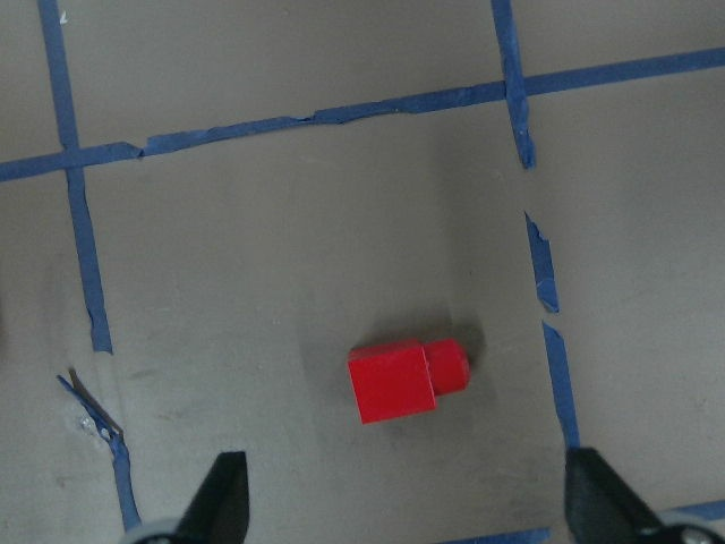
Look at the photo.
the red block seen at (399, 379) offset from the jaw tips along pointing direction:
85 mm
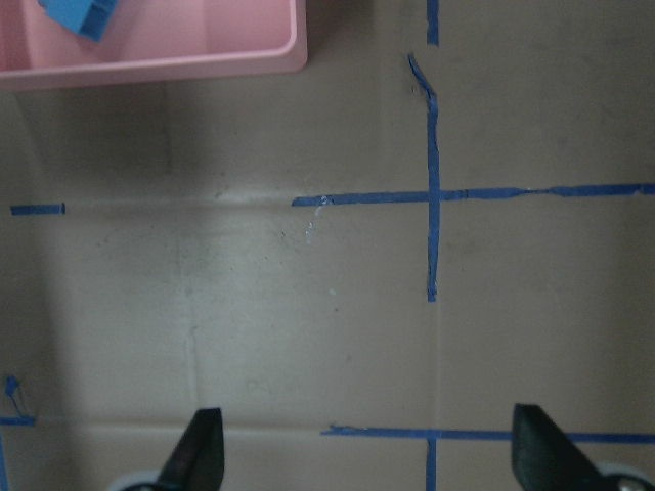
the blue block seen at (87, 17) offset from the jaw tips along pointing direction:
278 mm
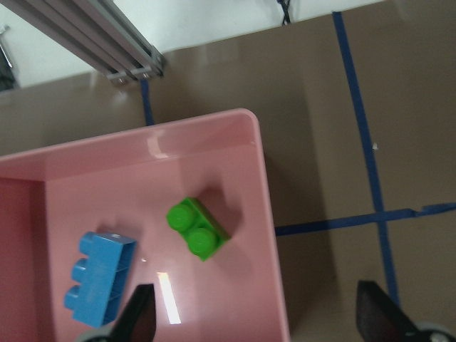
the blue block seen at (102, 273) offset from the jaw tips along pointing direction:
187 mm
